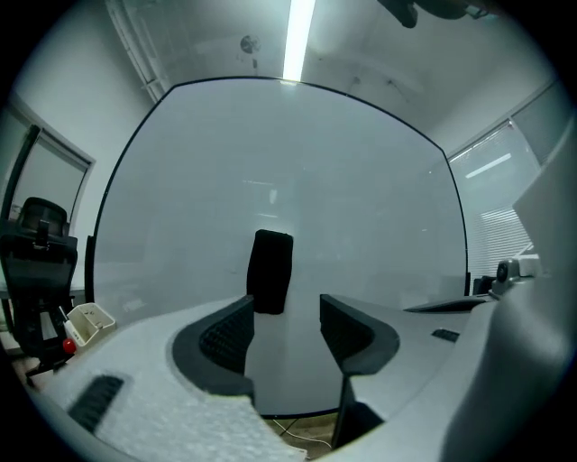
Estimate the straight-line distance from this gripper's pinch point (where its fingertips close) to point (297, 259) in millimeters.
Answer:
90

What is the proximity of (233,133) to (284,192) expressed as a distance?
0.166 meters

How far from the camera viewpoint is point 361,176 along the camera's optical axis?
0.244 meters

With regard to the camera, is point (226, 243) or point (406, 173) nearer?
point (226, 243)

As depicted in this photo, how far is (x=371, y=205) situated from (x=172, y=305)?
38.9 centimetres

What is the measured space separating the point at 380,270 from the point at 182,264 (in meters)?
0.332

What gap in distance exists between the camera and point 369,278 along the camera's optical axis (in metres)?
0.208

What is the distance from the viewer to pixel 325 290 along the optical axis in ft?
0.643

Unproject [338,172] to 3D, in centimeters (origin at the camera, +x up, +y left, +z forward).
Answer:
(10.9, -9.3, 23.8)

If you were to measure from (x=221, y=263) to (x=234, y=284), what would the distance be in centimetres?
3.7

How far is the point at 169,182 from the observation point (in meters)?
0.193

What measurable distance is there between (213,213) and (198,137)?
6.99 inches

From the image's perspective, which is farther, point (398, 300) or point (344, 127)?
point (344, 127)

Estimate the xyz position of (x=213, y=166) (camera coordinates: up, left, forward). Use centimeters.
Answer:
(11.3, 13.4, 20.9)

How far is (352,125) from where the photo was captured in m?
0.274

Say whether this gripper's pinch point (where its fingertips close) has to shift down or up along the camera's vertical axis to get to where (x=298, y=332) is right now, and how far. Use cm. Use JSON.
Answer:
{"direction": "down", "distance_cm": 10.2}

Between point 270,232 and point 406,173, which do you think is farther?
point 406,173

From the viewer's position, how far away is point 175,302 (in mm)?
162

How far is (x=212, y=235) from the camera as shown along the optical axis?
189mm

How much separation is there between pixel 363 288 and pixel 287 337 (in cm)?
14.7

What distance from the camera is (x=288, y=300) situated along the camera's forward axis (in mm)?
186

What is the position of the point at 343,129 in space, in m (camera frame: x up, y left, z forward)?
(0.239, -0.129, 0.266)

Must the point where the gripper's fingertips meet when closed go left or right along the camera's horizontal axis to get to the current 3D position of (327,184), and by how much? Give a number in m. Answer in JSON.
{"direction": "right", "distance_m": 0.060}

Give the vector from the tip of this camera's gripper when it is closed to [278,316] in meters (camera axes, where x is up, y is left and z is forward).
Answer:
(-0.073, 0.024, 0.070)

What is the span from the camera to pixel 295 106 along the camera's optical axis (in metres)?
0.262
